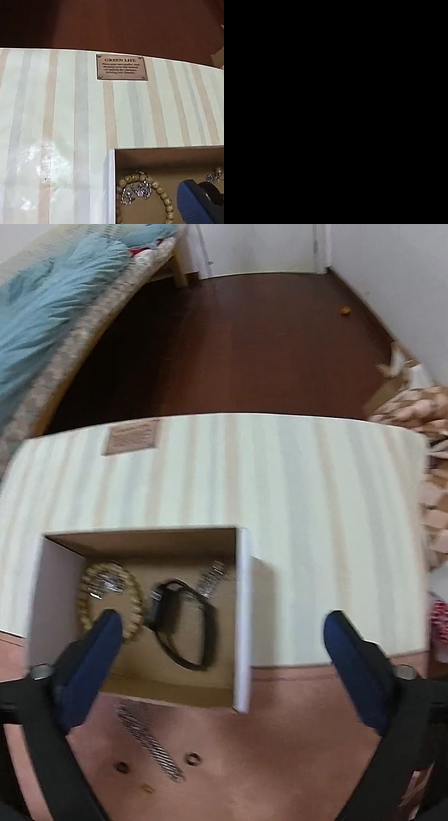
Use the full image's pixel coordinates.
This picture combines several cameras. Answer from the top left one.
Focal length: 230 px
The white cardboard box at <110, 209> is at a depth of 0.176 metres.
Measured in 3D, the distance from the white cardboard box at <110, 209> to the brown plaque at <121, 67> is 0.220 metres.
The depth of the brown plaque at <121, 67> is 0.335 metres.
